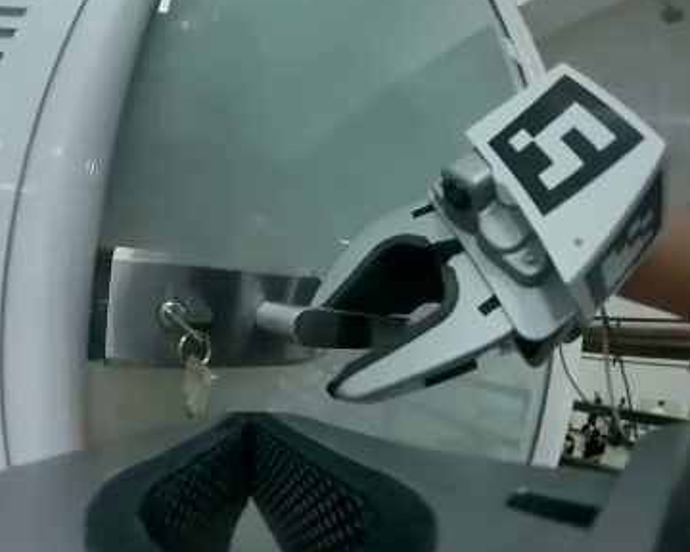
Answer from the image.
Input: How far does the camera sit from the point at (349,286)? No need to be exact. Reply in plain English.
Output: The camera is separated from the point at (349,286) by 21 centimeters.
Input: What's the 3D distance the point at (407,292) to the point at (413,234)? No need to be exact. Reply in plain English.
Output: A straight line from the point at (407,292) to the point at (413,234) would be 5 centimeters long.
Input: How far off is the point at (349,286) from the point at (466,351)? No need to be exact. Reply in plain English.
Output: Measured point to point, the point at (466,351) and the point at (349,286) are 9 centimeters apart.
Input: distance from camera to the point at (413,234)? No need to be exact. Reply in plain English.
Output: The point at (413,234) sits 20 centimeters from the camera.
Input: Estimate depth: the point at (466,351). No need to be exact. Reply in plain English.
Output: From the lens, the point at (466,351) is about 14 centimeters away.
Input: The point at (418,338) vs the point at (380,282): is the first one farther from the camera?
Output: No.
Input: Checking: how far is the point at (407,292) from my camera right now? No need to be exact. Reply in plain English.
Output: The range from the camera to the point at (407,292) is 23 centimeters.
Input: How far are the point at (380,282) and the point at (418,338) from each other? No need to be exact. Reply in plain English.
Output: As the crow flies, the point at (380,282) to the point at (418,338) is 7 centimeters.
